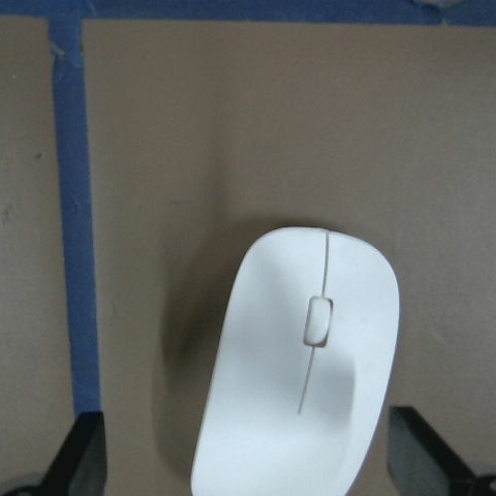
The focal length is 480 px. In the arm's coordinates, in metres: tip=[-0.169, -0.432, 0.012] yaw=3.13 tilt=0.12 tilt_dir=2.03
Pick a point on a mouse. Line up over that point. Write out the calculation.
Mouse: at (303, 371)
Where the gripper would land: (243, 421)
Gap right in the image ≈ 0.020 m
Gap up in the image ≈ 0.017 m
Image right, in the arm's axes = (cos(yaw), sin(yaw)) = (cos(3.13), sin(3.13)) = (-1.000, 0.012)
Image up, in the arm's axes = (-sin(yaw), cos(yaw)) = (-0.012, -1.000)
Move = gap right × image right + gap up × image up = 0.020 × (-1.000, 0.012) + 0.017 × (-0.012, -1.000) = (-0.020, -0.017) m
Goal = tip + move = (-0.169, -0.432) + (-0.020, -0.017) = (-0.189, -0.449) m
Distance to move = √((-0.020)² + (-0.017)²) = 0.026 m
Lined up already (within 0.02 m)? 0.026 ≥ 0.02, so no
